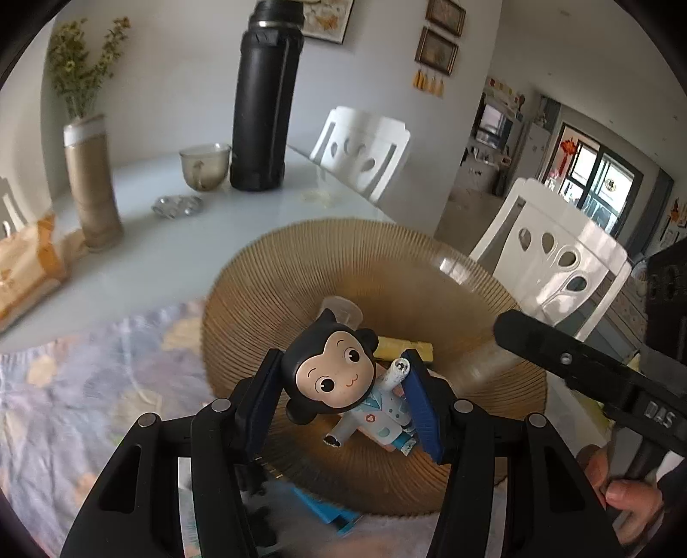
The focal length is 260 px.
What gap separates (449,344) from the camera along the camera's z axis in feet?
0.839

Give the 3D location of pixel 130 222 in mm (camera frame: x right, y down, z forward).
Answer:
(-359, -109, 336)

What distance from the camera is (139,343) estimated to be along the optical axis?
0.192 m

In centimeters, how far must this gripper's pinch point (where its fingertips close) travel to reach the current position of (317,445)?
7.3

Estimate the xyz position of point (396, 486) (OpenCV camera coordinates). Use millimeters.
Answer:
(34, 120, 123)

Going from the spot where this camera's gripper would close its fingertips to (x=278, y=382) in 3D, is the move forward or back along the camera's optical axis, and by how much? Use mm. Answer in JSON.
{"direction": "back", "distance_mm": 27}

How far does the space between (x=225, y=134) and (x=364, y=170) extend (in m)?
0.506

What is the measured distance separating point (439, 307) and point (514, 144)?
5118mm

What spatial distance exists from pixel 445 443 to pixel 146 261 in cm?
36.5

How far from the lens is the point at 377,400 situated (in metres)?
0.110

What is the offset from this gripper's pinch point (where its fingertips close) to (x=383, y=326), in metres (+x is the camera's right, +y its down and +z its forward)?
(0.045, 0.006, 0.143)

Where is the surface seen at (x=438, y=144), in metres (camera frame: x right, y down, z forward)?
(0.530, -0.776, 1.224)

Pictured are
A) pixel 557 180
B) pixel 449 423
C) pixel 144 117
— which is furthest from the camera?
pixel 557 180

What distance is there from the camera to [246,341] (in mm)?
189

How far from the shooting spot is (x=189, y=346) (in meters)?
0.207

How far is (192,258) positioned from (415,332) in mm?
284

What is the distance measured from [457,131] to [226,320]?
5.178 ft

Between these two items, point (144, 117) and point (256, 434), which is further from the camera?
point (144, 117)

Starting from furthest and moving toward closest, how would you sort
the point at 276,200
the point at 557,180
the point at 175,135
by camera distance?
the point at 557,180, the point at 175,135, the point at 276,200

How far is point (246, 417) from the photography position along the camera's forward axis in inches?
2.83

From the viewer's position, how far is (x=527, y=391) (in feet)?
0.524

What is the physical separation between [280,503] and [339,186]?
58.1cm

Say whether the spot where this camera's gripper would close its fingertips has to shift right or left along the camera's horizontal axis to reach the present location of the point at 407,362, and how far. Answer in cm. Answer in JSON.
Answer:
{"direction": "right", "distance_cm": 2.7}

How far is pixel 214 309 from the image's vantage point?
0.163m

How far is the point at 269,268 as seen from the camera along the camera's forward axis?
0.755 feet

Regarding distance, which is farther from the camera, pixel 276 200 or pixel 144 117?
pixel 144 117

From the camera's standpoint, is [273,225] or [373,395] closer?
[373,395]
